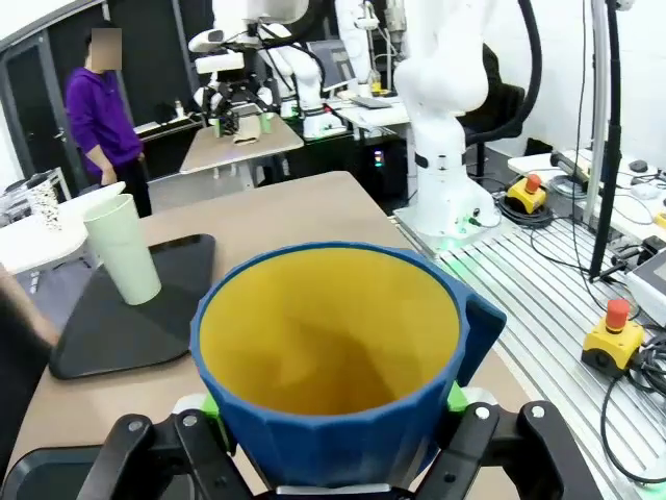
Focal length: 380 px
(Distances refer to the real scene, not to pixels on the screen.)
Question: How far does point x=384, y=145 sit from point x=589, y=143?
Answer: 1.52 meters.

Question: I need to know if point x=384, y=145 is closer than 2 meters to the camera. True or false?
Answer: False.

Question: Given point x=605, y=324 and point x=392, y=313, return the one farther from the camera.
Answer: Point x=605, y=324.

